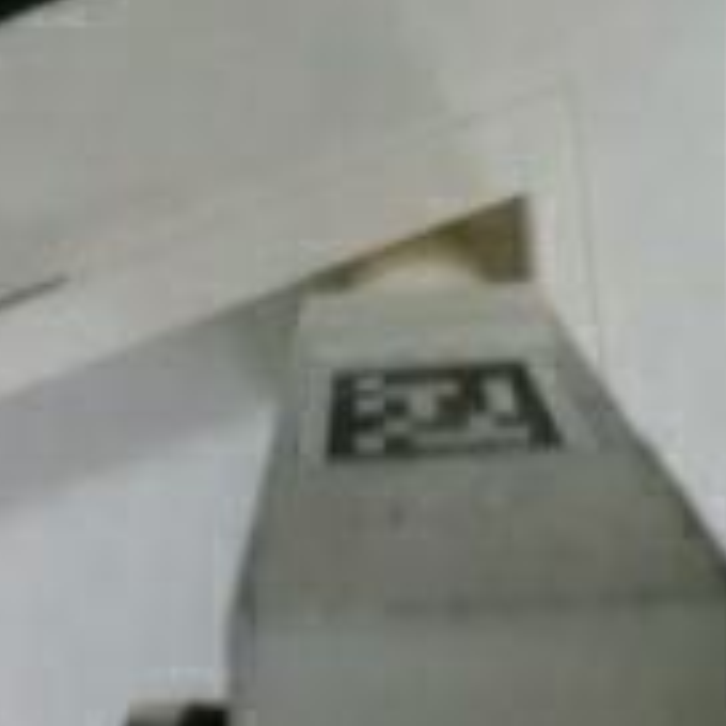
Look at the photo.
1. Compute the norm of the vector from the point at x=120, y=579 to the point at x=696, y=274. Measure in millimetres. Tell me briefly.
The Euclidean distance from the point at x=120, y=579 to the point at x=696, y=274 measures 100 millimetres.
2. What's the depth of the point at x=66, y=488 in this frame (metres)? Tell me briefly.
From where the picture was taken, the point at x=66, y=488 is about 0.15 metres away.
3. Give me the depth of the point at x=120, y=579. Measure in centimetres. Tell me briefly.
The camera sees the point at x=120, y=579 at a depth of 15 centimetres.
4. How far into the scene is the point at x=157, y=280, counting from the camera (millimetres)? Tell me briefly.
The point at x=157, y=280 has a depth from the camera of 115 millimetres.
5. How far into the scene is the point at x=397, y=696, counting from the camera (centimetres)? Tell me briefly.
Looking through the camera, the point at x=397, y=696 is about 6 centimetres away.
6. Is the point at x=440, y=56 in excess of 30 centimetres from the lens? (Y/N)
N
